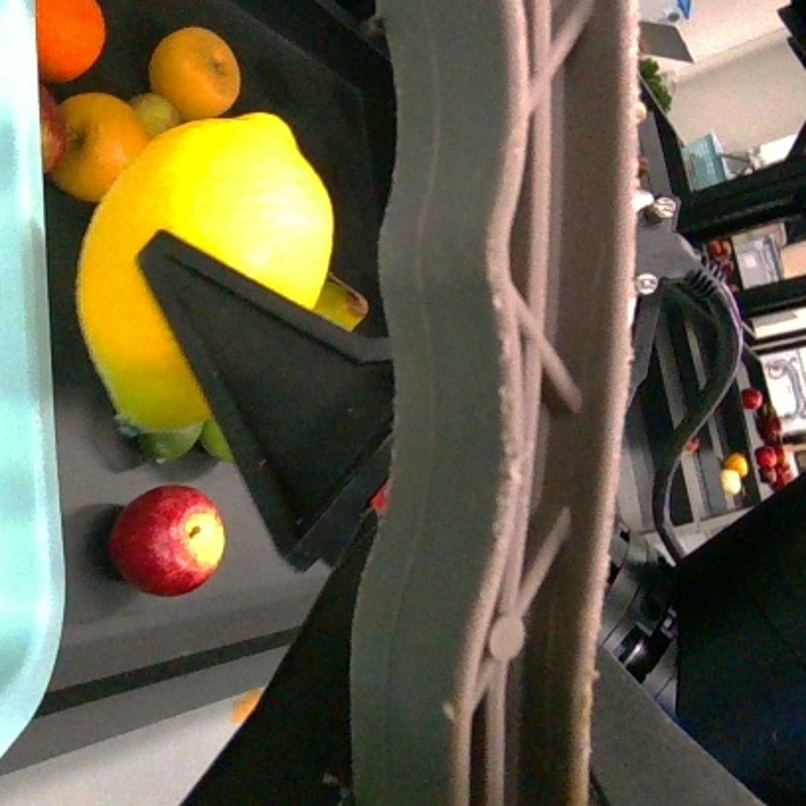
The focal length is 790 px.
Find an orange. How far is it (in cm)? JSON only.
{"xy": [196, 72], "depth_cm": 69.4}
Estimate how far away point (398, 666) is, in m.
0.07
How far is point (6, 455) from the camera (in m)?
0.22
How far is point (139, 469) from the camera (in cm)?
60.2
